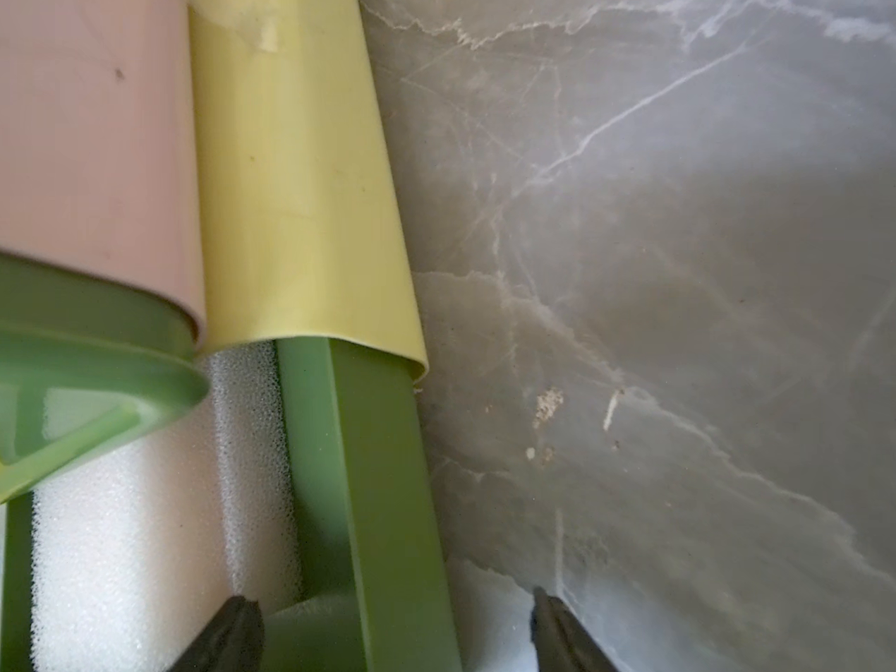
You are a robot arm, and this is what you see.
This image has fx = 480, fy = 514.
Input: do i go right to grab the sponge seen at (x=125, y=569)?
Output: no
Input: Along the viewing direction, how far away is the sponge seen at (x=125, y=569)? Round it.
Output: about 0.12 metres
